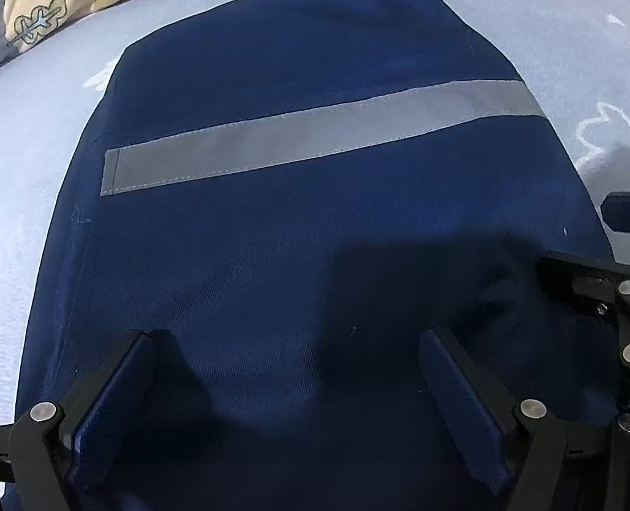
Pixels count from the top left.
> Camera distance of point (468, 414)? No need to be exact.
3 inches
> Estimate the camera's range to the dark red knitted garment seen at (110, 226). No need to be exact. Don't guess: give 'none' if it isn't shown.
none
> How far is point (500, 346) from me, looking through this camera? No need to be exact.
5 inches
